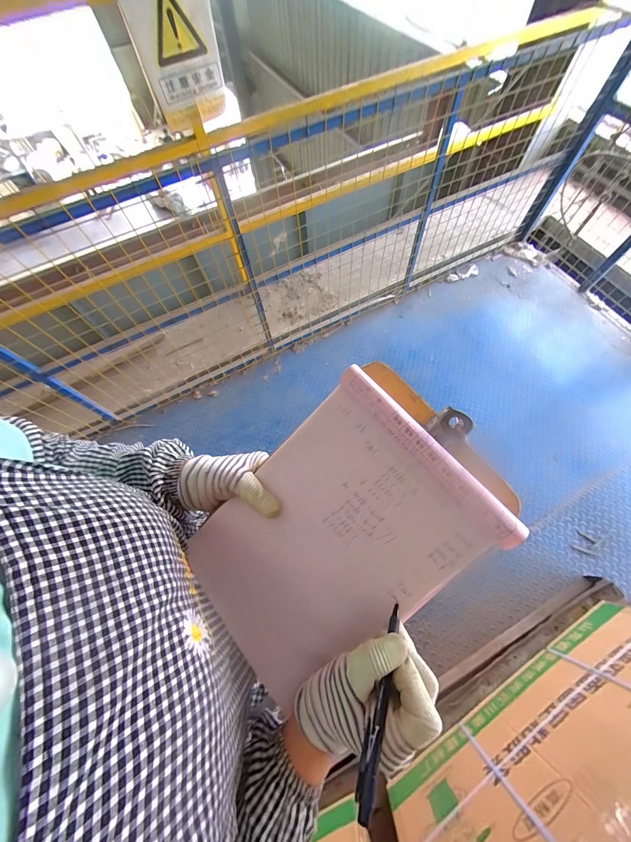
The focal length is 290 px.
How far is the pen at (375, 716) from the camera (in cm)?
23.2
